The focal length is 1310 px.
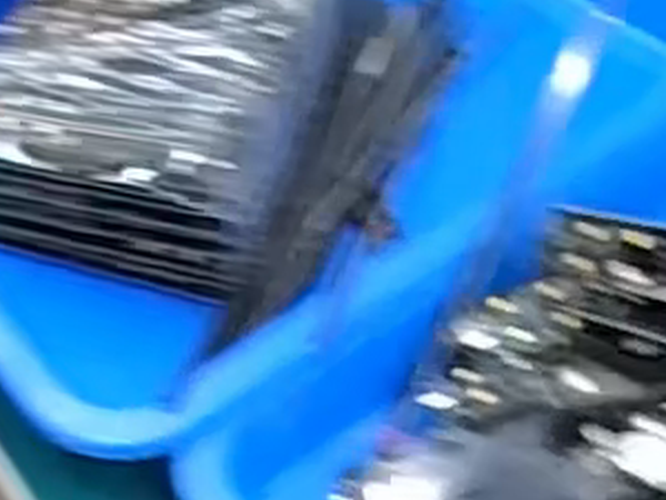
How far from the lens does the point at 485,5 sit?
0.581 meters

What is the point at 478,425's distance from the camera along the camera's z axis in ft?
1.407

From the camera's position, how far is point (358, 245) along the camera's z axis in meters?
0.469

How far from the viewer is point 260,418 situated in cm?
40.8

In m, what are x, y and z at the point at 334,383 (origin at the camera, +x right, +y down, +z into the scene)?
(-0.001, 0.041, 0.424)

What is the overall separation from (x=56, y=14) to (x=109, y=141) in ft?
0.223

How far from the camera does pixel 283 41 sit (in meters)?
0.463

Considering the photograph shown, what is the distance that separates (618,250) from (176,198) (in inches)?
5.40

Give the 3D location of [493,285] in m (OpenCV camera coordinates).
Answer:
(0.051, 0.011, 0.452)

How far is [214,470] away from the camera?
0.397 meters

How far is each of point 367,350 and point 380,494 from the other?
44 millimetres

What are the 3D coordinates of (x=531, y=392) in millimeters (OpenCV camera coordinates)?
(59, 43, 433)

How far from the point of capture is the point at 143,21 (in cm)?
46.2

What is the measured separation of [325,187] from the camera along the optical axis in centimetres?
48.3

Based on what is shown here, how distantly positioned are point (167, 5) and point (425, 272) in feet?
0.432

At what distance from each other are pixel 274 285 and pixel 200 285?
0.088 feet

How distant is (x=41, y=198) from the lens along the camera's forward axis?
1.444ft
